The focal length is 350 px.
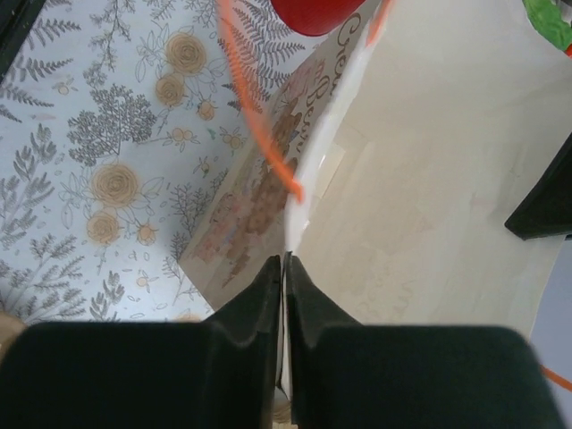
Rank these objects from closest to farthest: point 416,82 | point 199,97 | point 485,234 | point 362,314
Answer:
1. point 485,234
2. point 416,82
3. point 362,314
4. point 199,97

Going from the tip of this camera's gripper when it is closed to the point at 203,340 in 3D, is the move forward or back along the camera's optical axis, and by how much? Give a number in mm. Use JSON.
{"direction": "back", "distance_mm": 115}

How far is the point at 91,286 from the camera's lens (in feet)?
1.075

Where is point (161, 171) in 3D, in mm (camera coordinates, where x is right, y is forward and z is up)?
(-124, 347, 47)

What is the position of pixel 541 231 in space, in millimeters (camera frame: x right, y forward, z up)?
(128, 175, -6)

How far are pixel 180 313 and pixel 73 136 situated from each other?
0.653 ft

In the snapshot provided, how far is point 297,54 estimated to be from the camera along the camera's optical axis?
0.405m

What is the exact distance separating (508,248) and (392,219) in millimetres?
86

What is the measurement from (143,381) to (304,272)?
94 millimetres

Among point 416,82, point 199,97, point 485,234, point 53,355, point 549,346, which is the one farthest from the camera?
point 549,346

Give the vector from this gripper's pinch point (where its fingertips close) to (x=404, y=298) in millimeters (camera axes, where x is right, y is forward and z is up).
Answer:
(78, 78, -33)

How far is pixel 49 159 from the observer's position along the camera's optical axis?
0.302 metres

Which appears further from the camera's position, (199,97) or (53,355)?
(199,97)

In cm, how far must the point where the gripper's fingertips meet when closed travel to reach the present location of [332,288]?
14.6

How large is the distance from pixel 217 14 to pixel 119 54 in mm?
108

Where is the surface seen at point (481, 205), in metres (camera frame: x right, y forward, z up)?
(0.115, 0.206, 0.008)

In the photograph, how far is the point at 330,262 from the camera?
301mm

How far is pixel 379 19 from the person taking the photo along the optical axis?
0.141 m

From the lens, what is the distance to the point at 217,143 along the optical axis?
1.218 ft

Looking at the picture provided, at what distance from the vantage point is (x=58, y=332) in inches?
1.33

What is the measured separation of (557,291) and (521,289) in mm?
502

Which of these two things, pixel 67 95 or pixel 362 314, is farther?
pixel 67 95

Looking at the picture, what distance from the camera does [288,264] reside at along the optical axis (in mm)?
131

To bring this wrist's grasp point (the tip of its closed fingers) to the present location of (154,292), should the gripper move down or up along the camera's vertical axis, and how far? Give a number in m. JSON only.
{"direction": "down", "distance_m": 0.056}

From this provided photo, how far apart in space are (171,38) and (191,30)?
2.3 centimetres

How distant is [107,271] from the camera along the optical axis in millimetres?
333

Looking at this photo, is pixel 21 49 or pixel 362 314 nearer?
pixel 362 314
